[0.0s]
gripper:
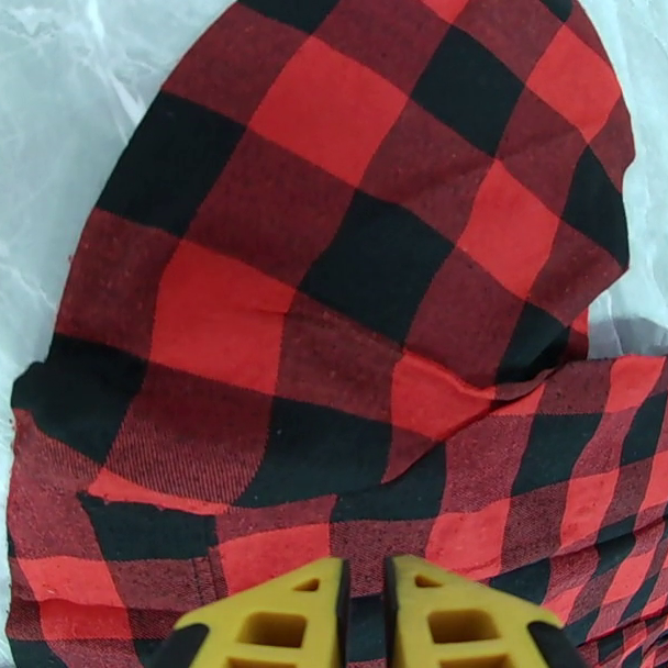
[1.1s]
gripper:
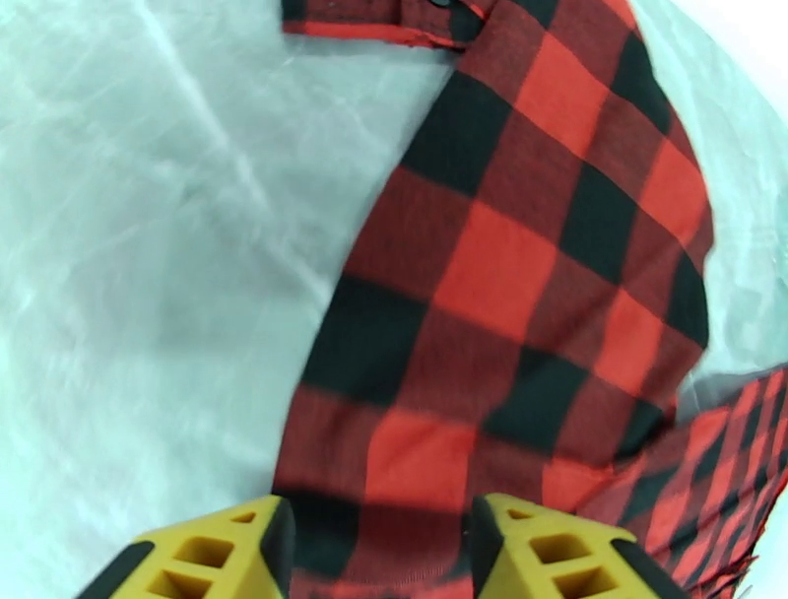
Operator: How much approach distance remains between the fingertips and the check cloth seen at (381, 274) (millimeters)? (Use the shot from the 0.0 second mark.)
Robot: 80 millimetres
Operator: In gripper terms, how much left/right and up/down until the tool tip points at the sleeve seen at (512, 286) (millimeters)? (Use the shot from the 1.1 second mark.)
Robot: 44 millimetres right, 26 millimetres up
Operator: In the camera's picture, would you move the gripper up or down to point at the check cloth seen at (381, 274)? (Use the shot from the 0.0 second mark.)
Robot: up
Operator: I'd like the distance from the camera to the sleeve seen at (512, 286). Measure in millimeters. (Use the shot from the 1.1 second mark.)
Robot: 143 millimetres
